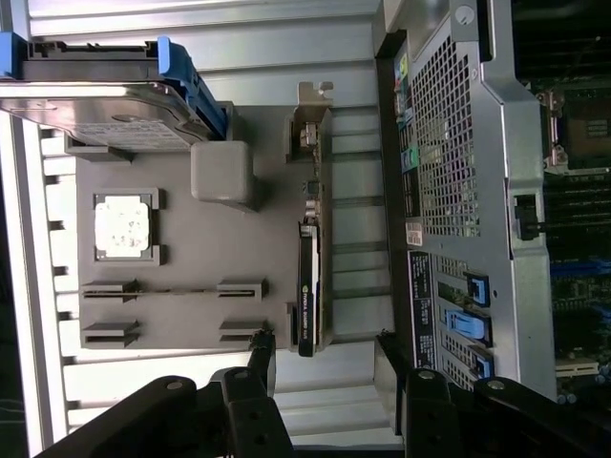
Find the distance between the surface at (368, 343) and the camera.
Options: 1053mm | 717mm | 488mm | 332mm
332mm
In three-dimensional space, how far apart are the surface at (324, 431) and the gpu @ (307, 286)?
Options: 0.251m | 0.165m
0.165m
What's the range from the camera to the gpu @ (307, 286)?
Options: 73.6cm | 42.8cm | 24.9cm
24.9cm
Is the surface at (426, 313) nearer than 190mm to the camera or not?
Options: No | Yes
No
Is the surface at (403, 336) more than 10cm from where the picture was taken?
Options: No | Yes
Yes
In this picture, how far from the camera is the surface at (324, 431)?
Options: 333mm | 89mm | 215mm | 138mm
333mm
